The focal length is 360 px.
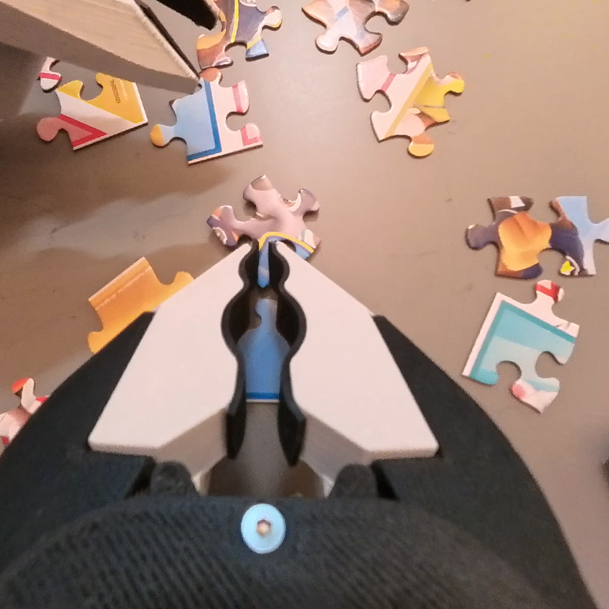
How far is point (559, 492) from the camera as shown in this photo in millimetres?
159

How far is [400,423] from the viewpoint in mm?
73

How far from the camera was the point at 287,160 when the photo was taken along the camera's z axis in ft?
0.529

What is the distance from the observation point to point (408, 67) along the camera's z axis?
16.4 cm

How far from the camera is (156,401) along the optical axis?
71 mm

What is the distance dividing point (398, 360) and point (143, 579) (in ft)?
0.199

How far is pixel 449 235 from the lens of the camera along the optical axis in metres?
0.163

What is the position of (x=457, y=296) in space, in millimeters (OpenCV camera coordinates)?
(63, -5, 162)

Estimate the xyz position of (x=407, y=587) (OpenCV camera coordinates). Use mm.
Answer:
(12, 34, 49)

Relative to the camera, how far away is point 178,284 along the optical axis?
156mm

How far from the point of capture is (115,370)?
0.075 metres

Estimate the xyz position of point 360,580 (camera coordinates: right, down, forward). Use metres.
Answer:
(0.006, 0.034, 0.049)

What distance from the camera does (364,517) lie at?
0.055 m
